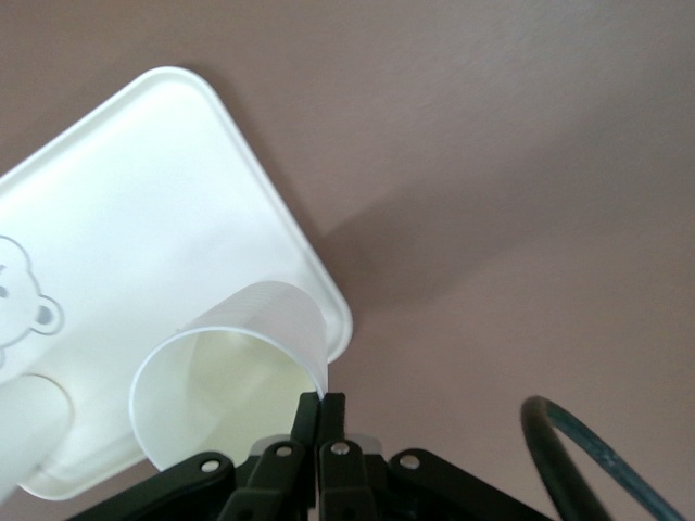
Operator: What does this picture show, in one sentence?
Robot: A black gripper is pinching the rim of a white cup above a white tray on a brownish surface.
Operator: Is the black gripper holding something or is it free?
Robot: Holding something
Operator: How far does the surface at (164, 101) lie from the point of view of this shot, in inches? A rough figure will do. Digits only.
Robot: 10
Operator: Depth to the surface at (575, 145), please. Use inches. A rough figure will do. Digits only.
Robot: 10
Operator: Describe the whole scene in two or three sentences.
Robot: A black gripper reaches in from the bottom edge and grips the rim of a white cup over a white tray with rounded corners. The tray has a line drawing of a cartoon animal on it, and another white object sits at the left edge. Everything is set against a plain brownish surface, with a dark cable curving at the lower right.
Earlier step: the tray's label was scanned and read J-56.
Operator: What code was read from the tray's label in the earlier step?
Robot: The code read from the label was J-56.
